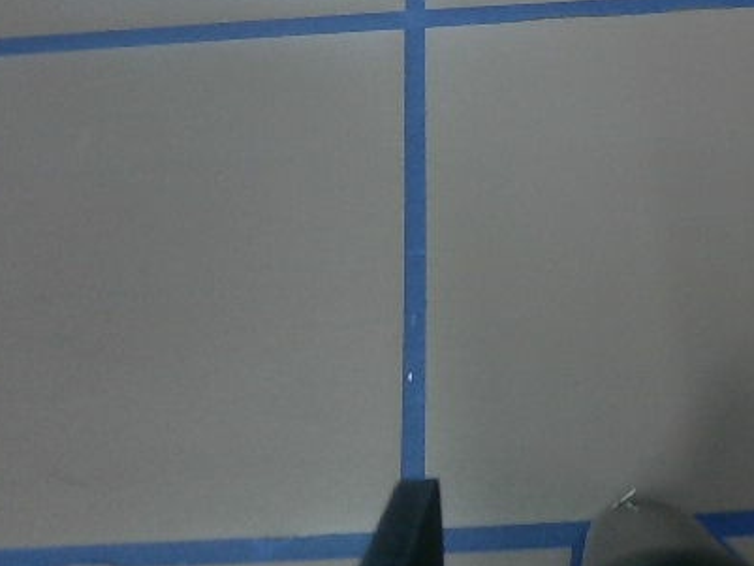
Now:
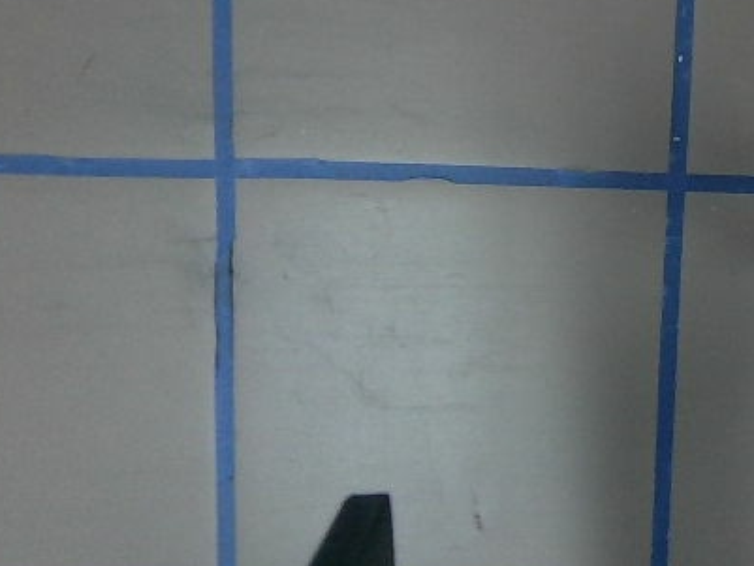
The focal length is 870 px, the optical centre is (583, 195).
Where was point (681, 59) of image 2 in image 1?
[411, 381]
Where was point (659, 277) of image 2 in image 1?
out of view
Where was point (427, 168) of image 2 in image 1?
[88, 550]
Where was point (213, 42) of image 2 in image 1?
out of view
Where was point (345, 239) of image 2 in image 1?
out of view
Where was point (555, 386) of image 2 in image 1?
out of view
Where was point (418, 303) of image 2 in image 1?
out of view
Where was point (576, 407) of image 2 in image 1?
out of view
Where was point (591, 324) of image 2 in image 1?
out of view
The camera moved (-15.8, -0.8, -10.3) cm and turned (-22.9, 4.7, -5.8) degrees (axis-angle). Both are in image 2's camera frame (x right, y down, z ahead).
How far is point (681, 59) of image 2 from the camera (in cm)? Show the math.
Match in image 1: (411, 381)
Lens distortion: small
Without the rotation = (411, 381) rotated by (22.9, -4.7, 5.8) degrees = (334, 6)
Disparity in x = 334 − 681 = -347 px
Pixels from centre = 334 − 583 = -249 px
Depth = (focal length × move right − pixels from centre × move ahead) / disparity = (870 × (-15.8) − (-249) × (-10.3)) / (-347) = (-13746 − 2564.7) / (-347) = -16310.7 / (-347) = 47.0 cm
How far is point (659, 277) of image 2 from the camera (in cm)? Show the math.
Match in image 1: out of view, so can't triangulate
Depth by eye ≈ 48.1 cm
